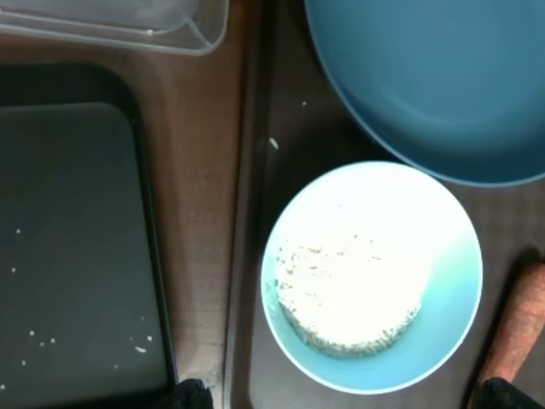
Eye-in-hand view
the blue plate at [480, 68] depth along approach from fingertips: 243 mm
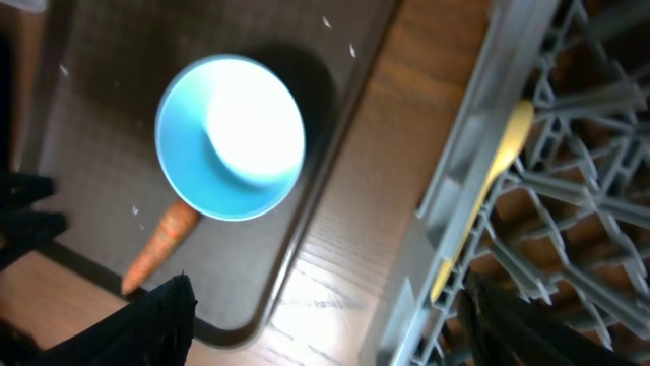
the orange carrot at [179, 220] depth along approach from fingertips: 174 mm
